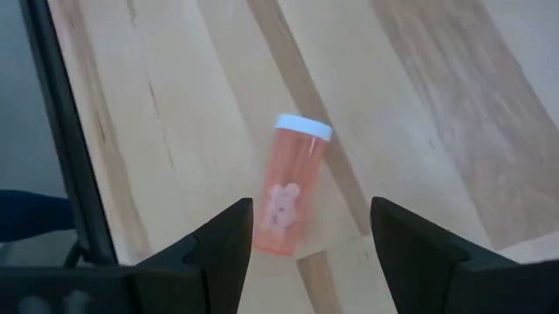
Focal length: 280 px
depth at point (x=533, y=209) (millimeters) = 124
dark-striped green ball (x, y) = No dark-striped green ball visible.
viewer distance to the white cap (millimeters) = 142
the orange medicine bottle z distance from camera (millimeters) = 146
